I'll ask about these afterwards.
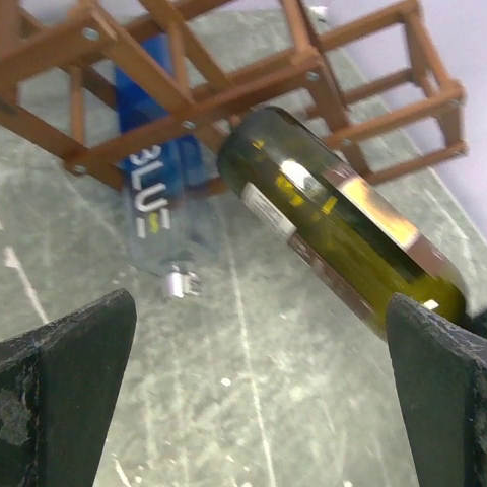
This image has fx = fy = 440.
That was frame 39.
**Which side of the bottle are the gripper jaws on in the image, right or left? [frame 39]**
Left

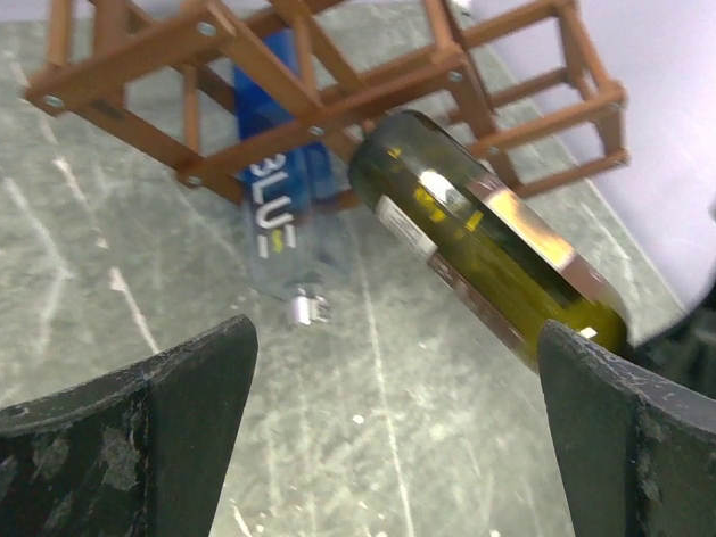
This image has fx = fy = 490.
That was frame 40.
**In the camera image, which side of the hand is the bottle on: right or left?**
Right

